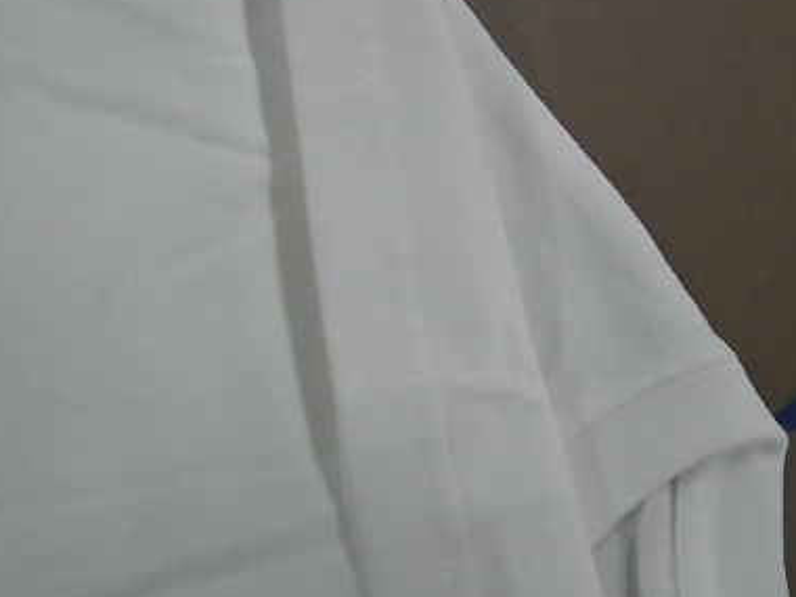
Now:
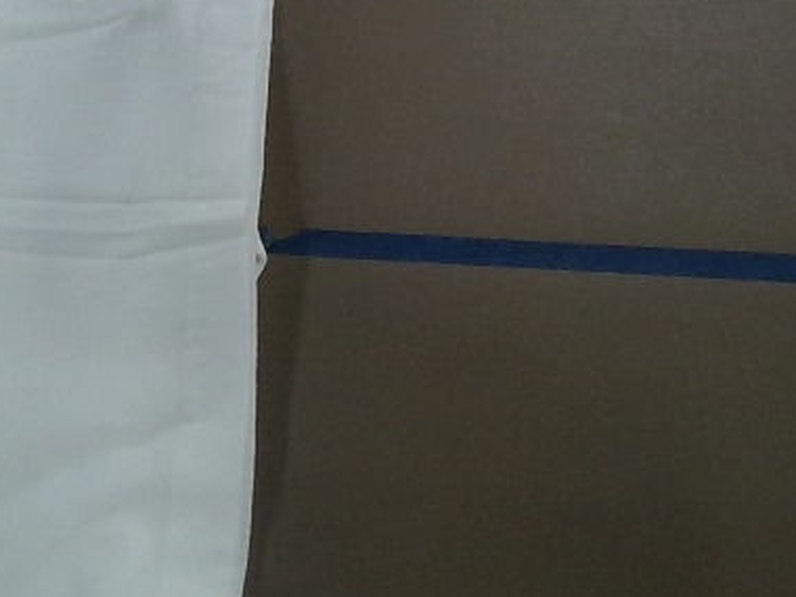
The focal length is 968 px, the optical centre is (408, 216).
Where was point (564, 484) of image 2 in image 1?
out of view
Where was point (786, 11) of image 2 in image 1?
out of view
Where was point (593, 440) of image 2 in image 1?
out of view
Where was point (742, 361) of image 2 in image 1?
out of view
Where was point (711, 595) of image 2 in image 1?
out of view
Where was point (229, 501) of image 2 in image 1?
out of view
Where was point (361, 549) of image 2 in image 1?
out of view
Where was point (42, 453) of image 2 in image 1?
out of view
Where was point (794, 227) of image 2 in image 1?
out of view
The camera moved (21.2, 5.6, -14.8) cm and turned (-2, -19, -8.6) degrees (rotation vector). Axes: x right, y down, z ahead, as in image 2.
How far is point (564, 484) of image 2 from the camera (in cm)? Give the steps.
Same point in image 1: out of view, so can't triangulate
Depth by eye: about 31.3 cm
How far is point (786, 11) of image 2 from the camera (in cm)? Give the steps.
Same point in image 1: out of view, so can't triangulate
Depth by eye: about 36.0 cm
